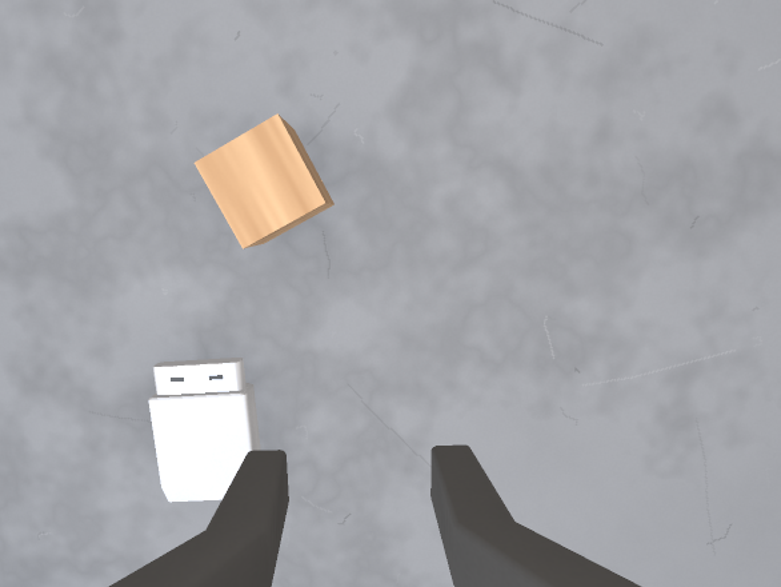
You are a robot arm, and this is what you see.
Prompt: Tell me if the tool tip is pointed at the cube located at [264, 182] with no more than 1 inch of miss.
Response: No.

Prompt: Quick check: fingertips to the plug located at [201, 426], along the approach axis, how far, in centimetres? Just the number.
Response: 6.9

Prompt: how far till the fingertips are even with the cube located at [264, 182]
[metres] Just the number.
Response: 0.055

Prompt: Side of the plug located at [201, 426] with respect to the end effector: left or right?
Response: left

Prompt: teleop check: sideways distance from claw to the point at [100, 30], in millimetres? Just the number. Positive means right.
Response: -85

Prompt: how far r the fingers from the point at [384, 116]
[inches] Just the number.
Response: 4.6

